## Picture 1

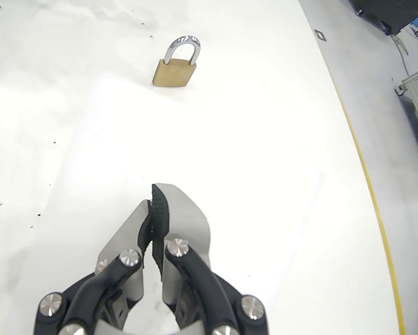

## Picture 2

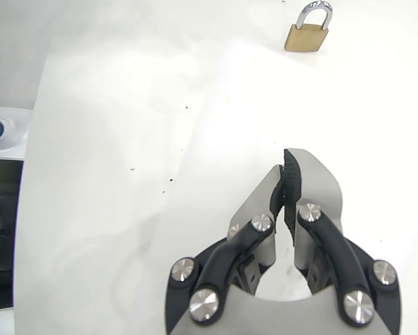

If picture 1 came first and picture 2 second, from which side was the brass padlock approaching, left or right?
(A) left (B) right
(A)
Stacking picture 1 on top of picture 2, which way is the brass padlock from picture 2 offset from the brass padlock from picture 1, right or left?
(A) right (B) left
(A)
